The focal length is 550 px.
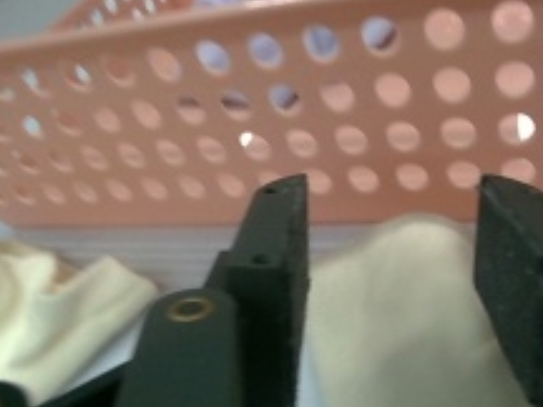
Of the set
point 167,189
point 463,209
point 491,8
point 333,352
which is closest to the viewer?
point 491,8

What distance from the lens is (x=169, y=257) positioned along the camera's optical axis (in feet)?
0.66

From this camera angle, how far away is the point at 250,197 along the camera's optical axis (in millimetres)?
183

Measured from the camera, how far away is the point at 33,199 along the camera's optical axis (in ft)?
0.72

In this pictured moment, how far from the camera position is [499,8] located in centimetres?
11.1

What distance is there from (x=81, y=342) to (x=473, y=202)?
12.7 centimetres

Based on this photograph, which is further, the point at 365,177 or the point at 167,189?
the point at 167,189

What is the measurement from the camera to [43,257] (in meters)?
0.20

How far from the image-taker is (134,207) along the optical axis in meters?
0.21

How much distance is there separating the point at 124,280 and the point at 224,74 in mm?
80

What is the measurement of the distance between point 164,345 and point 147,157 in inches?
4.93

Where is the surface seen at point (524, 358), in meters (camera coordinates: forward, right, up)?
(0.076, 0.037, -0.023)

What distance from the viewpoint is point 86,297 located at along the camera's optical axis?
182 millimetres

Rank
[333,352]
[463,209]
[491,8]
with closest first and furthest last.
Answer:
[491,8] → [333,352] → [463,209]

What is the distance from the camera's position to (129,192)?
0.654ft

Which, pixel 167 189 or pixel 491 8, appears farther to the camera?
pixel 167 189

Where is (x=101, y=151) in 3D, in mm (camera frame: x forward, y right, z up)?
(187, -54, 17)

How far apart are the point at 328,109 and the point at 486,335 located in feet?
0.23

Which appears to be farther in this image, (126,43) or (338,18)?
(126,43)

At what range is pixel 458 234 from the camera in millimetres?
149

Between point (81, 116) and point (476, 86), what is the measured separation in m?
0.12

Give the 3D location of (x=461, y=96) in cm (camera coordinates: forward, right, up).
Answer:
(13.0, 4.7, 2.6)

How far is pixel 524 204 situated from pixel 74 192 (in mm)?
167
